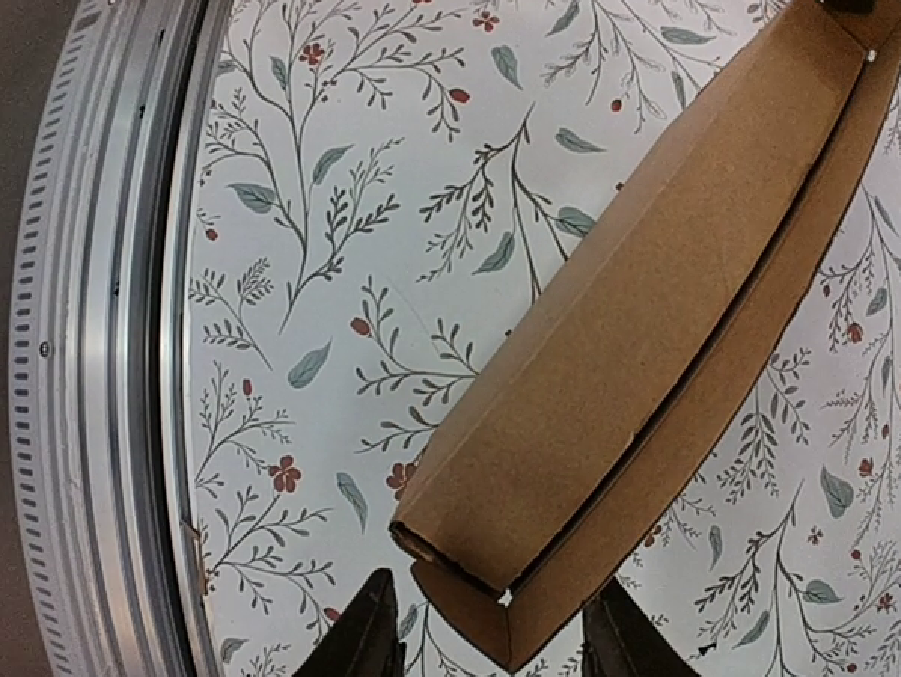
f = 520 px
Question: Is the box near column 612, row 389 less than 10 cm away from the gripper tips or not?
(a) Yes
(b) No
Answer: a

